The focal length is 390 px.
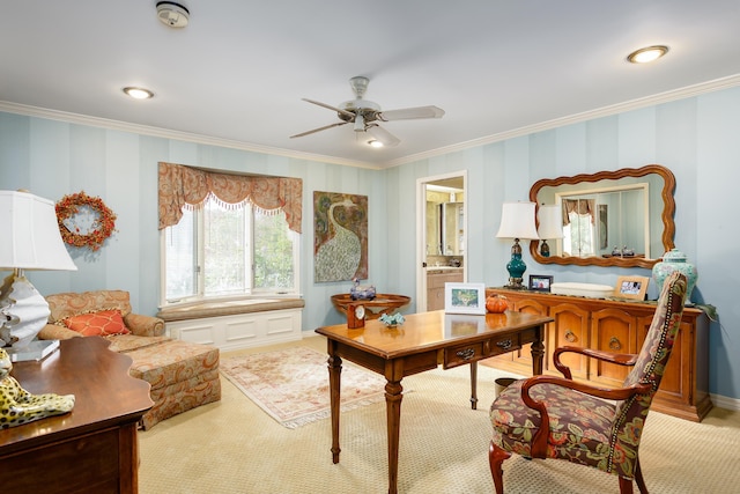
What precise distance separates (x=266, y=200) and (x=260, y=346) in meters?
1.87

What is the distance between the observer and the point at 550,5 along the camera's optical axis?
6.73 feet

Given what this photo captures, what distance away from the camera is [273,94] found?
10.6 feet

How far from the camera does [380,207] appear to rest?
20.1ft

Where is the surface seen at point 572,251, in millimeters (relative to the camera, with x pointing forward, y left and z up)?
(3844, -2009, -46)

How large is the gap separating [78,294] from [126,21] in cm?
264

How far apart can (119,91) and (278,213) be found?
2.37 meters

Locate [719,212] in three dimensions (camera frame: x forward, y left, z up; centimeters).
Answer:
(301, -271, 27)

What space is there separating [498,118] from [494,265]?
1.64 metres

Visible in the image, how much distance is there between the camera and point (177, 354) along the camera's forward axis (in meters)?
3.00

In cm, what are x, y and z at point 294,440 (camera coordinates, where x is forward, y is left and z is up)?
(254, 50, -126)

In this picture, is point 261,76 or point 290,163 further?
point 290,163

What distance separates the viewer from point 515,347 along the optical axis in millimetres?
2434

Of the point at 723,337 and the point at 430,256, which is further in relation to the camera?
the point at 430,256

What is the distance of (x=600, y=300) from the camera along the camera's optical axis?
3.21 m

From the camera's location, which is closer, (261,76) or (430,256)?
(261,76)

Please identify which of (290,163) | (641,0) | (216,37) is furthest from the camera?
(290,163)

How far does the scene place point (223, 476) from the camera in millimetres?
2154

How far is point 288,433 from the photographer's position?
8.64 feet

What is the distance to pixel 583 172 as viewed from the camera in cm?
379

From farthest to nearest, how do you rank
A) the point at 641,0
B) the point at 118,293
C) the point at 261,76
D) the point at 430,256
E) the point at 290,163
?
the point at 430,256, the point at 290,163, the point at 118,293, the point at 261,76, the point at 641,0

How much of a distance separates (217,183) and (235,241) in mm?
768

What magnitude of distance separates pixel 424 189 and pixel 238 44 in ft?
11.5
